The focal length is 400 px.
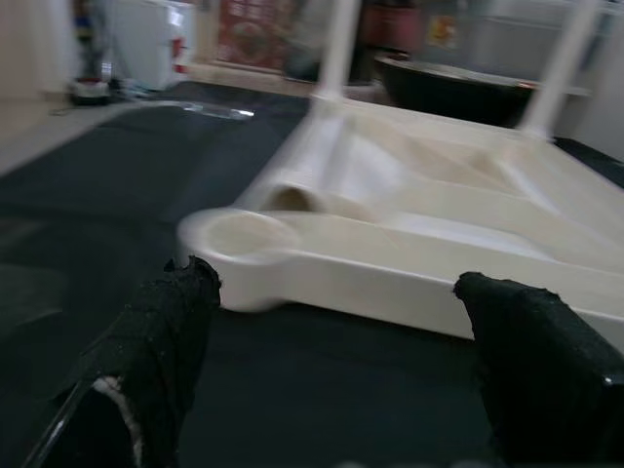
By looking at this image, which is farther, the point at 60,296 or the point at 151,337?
the point at 60,296

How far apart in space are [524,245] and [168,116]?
446 mm

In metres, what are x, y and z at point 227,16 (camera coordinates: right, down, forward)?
(-0.206, -0.514, 0.933)

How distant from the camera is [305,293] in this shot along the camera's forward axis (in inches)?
8.38

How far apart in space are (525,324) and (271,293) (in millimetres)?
150

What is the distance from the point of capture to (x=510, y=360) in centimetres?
7.9

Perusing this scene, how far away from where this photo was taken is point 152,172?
14.05 inches

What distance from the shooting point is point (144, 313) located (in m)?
0.070

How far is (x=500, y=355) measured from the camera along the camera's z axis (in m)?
0.083

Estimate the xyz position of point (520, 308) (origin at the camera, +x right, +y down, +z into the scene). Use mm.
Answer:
(41, 15, 78)

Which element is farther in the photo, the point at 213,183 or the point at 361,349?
the point at 213,183

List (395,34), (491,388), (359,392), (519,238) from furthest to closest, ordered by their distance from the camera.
1. (395,34)
2. (519,238)
3. (359,392)
4. (491,388)

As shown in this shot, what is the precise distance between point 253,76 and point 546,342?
1008 mm

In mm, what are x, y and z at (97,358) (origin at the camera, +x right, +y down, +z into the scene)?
(-33, 19, 60)

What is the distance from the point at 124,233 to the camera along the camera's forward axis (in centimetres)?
26.2

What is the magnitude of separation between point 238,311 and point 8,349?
102 millimetres

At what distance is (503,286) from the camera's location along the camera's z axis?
0.087 m

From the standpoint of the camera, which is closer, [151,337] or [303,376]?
[151,337]

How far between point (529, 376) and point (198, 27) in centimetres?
108.1

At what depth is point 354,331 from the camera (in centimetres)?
21.2

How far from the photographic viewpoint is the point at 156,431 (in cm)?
6.6

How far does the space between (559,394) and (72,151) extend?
42.3 centimetres

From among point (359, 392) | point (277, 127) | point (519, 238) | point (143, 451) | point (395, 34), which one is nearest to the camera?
point (143, 451)
